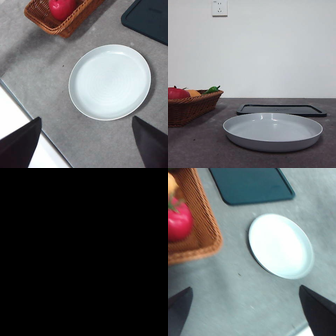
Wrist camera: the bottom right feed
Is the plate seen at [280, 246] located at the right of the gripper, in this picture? Yep
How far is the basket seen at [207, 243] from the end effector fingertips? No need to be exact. Approximately 22 centimetres
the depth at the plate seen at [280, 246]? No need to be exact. Approximately 43 centimetres
